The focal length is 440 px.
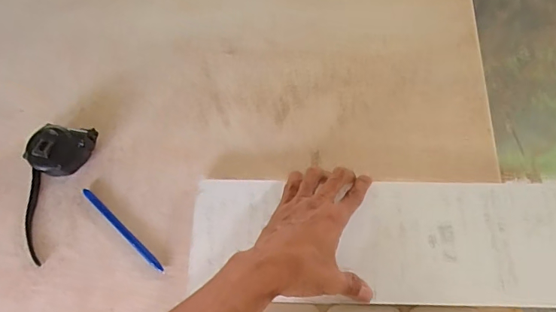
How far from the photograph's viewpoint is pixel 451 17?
0.570 m

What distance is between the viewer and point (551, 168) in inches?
52.44

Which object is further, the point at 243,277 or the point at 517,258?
the point at 517,258

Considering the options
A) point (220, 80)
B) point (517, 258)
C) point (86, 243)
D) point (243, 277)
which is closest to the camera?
point (243, 277)

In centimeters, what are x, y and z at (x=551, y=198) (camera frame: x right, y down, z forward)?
(29.9, 4.6, 46.5)

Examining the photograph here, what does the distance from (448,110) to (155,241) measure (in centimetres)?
38.0

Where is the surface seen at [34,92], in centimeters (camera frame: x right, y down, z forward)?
(-30.6, -8.0, 56.2)

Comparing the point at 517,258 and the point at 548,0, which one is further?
the point at 548,0

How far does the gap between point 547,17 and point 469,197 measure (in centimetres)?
138.4

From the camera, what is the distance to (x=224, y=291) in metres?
0.347

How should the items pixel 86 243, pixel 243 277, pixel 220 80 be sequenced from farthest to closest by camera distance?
1. pixel 220 80
2. pixel 86 243
3. pixel 243 277

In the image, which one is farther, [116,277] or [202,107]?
[202,107]

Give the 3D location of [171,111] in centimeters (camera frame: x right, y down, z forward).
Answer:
(-13.1, -5.5, 54.4)

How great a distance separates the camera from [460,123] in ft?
1.708

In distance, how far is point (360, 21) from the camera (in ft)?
1.920

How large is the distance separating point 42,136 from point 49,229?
106mm

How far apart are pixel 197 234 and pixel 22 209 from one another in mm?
208

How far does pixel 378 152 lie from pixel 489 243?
0.157 metres

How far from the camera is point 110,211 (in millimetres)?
510

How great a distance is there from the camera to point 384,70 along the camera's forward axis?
0.556 m

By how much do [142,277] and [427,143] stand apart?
36.1 centimetres

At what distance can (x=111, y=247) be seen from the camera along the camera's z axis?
0.493 m

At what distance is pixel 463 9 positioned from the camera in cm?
57.1
